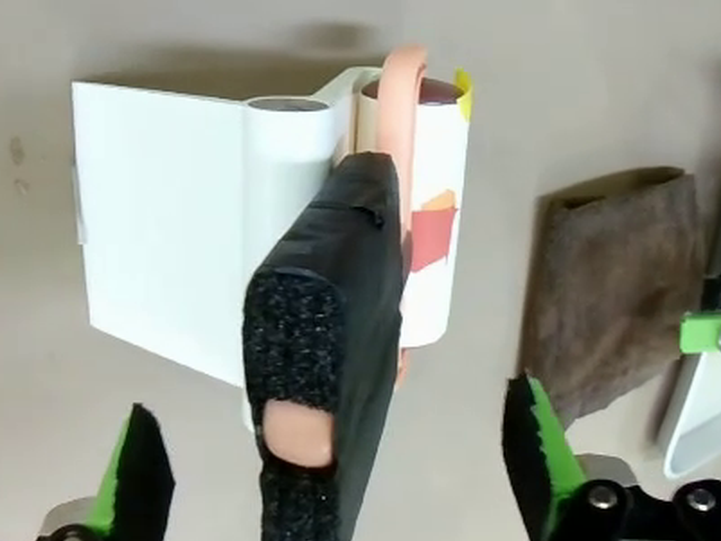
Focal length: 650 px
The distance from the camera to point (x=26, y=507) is 27.4 cm.
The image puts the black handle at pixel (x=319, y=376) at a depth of 11.7 cm.
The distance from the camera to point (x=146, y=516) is 11.4 cm.
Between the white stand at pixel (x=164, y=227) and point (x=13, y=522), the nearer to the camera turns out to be the white stand at pixel (x=164, y=227).
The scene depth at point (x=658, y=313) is 42.1 cm.
